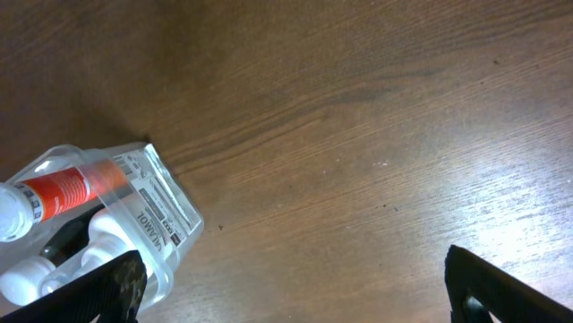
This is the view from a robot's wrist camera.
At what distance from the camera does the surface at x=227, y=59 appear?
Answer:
Approximately 26.4 centimeters.
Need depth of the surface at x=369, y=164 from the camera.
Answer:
Looks like 26.9 centimeters.
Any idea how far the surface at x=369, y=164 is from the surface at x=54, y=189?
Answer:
About 24.2 centimeters, straight-line.
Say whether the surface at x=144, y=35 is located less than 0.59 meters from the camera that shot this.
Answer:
Yes.
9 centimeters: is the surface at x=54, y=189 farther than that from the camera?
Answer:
Yes.
